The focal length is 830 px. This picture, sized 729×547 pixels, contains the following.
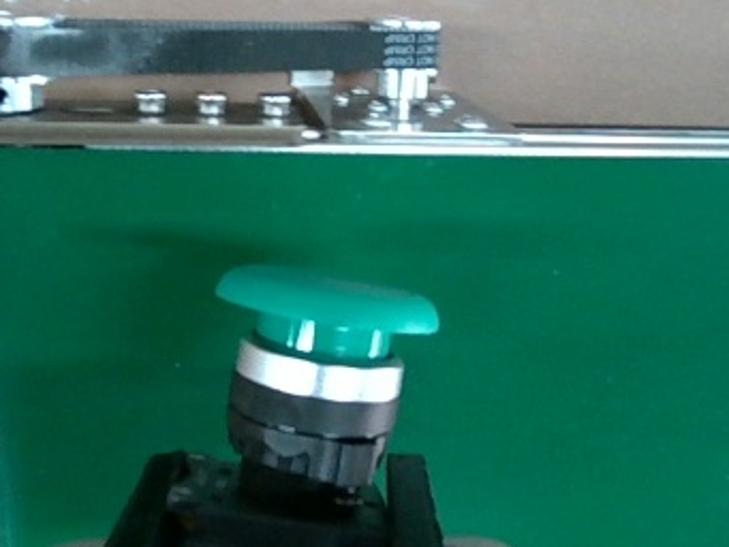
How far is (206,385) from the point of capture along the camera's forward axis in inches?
8.22

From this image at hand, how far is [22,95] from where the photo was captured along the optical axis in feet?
0.584

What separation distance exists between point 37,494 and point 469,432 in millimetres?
113

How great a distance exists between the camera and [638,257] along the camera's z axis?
8.58 inches

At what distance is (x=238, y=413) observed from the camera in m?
0.140

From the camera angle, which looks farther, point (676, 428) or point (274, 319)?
point (676, 428)

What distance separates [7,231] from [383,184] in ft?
0.286

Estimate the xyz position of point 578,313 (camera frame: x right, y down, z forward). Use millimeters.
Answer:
(56, 10, 221)

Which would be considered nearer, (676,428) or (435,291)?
(435,291)

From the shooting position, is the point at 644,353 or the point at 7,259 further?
the point at 644,353

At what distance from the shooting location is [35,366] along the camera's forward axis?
19.9 centimetres

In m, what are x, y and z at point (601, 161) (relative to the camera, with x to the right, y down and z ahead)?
(0.059, -0.028, 0.206)

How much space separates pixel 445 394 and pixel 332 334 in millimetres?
91

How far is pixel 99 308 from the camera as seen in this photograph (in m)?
0.196

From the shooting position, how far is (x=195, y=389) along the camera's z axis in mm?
209

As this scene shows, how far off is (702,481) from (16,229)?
0.201 metres

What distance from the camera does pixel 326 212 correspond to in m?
0.197

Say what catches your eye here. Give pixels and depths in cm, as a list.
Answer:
- conveyor belt (614, 351): 22.7 cm
- green-capped button (317, 383): 13.4 cm
